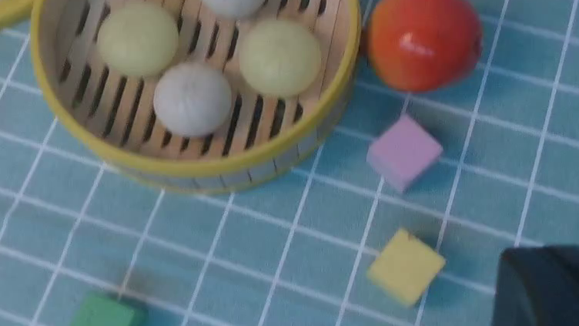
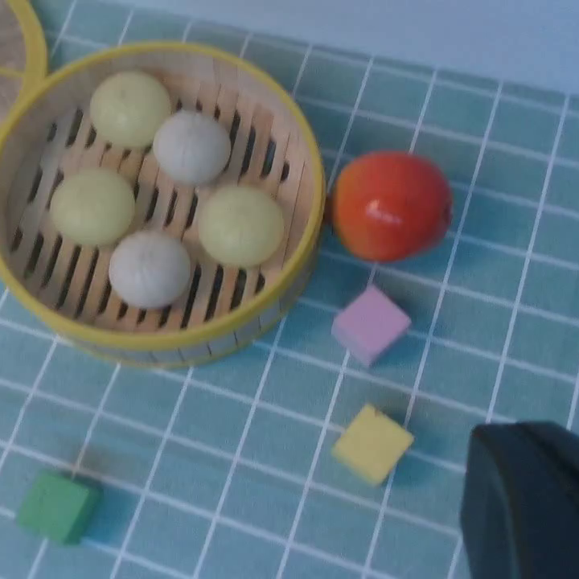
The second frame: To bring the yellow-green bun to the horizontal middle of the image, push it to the right.
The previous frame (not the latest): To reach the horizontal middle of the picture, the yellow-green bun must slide right.
